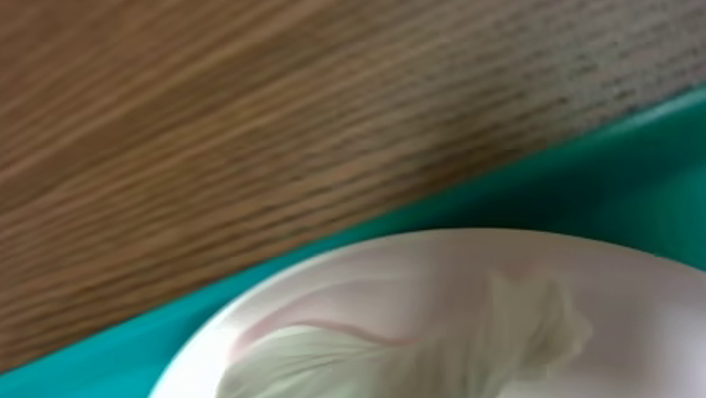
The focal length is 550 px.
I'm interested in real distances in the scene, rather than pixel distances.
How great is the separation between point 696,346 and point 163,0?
0.156 m

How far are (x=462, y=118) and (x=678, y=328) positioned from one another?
6.2cm

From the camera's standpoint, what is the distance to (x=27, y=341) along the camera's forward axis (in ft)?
0.589

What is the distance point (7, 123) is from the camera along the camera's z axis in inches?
7.10

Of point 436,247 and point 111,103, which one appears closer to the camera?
point 436,247

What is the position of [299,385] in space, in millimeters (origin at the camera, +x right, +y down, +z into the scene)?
(-12, 42, 120)

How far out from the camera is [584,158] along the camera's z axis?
4.27 inches

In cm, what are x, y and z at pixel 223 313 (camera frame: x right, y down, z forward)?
(-3.0, 2.6, 12.3)

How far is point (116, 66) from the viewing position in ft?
0.540

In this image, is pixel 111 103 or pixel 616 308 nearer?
pixel 616 308

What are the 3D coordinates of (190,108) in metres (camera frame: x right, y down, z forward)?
(-0.047, -0.026, 0.156)

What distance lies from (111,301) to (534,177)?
13.1cm

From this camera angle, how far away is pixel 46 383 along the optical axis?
164 mm

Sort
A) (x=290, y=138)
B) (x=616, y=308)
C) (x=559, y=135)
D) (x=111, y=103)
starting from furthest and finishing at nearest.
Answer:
(x=111, y=103) > (x=290, y=138) > (x=559, y=135) > (x=616, y=308)

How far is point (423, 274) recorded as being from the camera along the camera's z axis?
11.0 cm

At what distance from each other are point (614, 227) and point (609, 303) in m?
0.021

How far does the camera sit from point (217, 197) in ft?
0.502

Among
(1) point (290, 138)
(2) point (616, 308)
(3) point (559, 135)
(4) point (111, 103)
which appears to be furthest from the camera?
(4) point (111, 103)

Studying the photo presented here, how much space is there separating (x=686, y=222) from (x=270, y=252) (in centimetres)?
9.7

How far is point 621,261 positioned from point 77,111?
6.21 inches

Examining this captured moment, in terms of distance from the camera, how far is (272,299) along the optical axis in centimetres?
11.9

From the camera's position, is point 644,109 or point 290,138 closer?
point 644,109

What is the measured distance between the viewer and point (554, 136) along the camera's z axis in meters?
0.124
